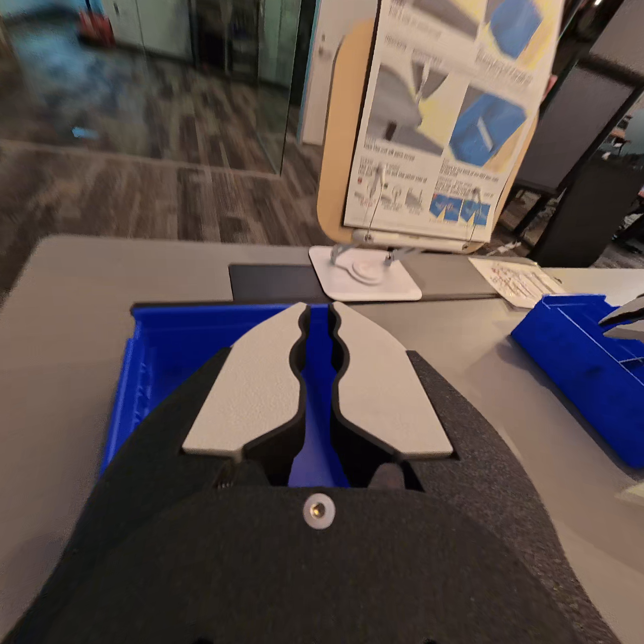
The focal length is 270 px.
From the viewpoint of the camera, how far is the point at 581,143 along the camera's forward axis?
80.3 cm

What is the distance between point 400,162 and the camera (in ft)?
1.219

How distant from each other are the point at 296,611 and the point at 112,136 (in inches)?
133.94

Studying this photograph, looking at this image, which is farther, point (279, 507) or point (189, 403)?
point (189, 403)

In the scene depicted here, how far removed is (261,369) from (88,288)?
1.413 feet

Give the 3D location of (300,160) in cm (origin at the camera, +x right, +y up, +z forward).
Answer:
(-24.9, 185.8, 311.5)

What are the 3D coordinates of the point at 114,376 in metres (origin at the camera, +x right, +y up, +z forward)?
(-0.238, -0.062, 0.310)

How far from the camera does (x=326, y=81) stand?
10.447 ft

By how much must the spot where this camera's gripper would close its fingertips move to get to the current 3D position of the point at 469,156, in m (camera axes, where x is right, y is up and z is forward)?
(0.220, 0.238, 0.257)

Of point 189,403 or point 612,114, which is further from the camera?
point 612,114

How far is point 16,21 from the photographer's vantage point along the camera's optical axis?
3.651 m

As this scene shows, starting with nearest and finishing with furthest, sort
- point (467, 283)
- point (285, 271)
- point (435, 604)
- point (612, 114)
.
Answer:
point (435, 604) < point (285, 271) < point (467, 283) < point (612, 114)

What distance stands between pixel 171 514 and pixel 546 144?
1167 mm

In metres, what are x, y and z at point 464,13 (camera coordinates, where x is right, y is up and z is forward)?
(0.169, 0.367, 0.322)

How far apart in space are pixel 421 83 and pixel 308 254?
0.319 meters

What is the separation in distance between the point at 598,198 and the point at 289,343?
1.591 m

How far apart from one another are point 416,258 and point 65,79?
463.7 centimetres

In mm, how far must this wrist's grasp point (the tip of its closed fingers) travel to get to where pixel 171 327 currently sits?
207

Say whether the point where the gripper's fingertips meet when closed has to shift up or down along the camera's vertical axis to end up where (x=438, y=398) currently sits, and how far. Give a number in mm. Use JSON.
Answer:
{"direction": "down", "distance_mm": 30}

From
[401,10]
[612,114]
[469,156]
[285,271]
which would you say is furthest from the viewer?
[612,114]

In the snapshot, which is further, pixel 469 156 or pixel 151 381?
pixel 469 156

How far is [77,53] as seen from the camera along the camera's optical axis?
12.435 ft

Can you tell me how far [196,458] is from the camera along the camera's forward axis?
6.2 centimetres

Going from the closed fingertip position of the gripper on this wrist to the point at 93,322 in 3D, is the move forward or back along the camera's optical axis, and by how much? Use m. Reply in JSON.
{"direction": "forward", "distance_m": 0.204}

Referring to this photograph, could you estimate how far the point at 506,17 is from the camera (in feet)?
1.121

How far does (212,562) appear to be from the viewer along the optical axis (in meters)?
0.043

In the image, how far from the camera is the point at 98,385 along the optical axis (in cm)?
30.1
